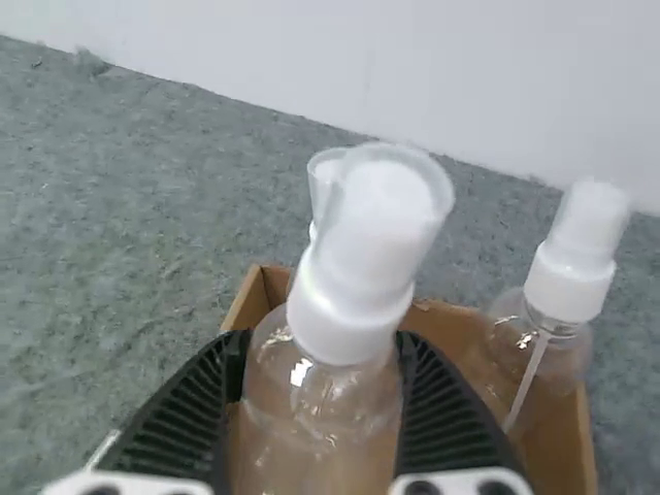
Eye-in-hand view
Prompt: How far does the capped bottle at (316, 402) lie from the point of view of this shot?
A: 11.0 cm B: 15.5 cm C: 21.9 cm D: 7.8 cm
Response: A

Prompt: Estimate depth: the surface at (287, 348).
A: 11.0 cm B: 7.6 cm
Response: A

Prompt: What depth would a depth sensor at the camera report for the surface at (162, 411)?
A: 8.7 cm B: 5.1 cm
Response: A

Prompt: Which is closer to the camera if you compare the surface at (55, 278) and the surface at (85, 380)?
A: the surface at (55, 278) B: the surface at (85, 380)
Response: B

